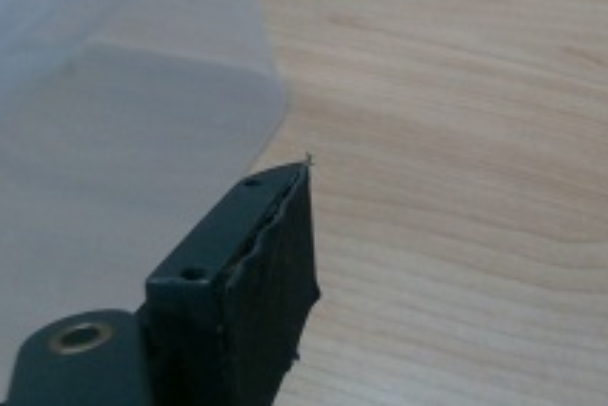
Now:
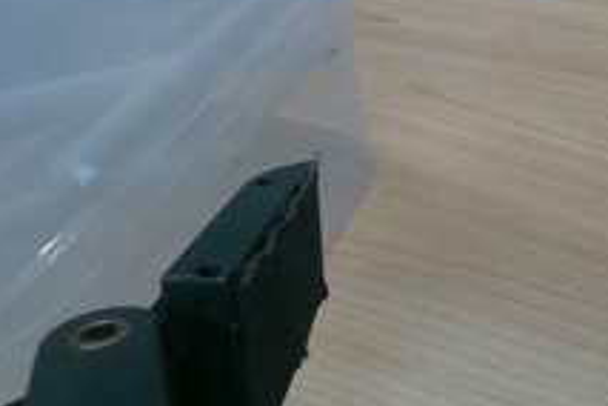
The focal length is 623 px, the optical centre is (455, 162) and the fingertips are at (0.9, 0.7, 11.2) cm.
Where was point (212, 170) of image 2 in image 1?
[17, 76]
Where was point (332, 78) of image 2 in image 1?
out of view
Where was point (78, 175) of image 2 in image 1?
out of view
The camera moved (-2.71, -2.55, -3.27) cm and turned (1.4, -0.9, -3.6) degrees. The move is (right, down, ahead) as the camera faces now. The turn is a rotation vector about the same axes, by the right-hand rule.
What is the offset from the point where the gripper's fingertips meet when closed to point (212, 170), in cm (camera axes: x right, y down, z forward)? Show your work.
Match in image 1: (17, 76)
Lens distortion: small
Without the rotation = (17, 76) rotated by (-1.4, 0.9, 3.6) degrees = (39, 66)
Shift in x = 39 - 212 = -173 px
Pixels from centre = 39 - 455 = -416 px
Depth = (focal length · move right - pixels from centre · move ahead) / shift = (623 · (-2.71) - (-416) · (-3.27)) / (-173) = (-1688.33 - 1360.32) / (-173) = -3048.65 / (-173) = 17.6 cm
Right of the camera = (x - centre x) · depth / focal length = (212 - 455) · 17.6 / 623 = -6.9 cm
Down from the camera = (y - centre y) · depth / focal length = (170 - 162) · 17.6 / 623 = 0.2 cm
Offset = (right, down, depth) - fingertips = (-6.9, 0.2, 17.6) - (0.9, 0.7, 11.2) = (-7.8, -0.5, 6.4) cm
If I closed now, would that point be between the fingertips? no
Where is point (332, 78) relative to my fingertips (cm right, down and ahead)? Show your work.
Match in image 1: out of view, so can't triangulate
Estimated depth ≈ 24.9 cm
Right of the camera = (x - centre x) · depth / focal length = (332 - 455) · 24.9 / 623 = -4.9 cm
Down from the camera = (y - centre y) · depth / focal length = (78 - 162) · 24.9 / 623 = -3.4 cm
Offset = (right, down, depth) - fingertips = (-4.9, -3.4, 24.9) - (0.9, 0.7, 11.2) = (-5.8, -4.1, 13.7) cm
If I closed now, would that point be between the fingertips? no
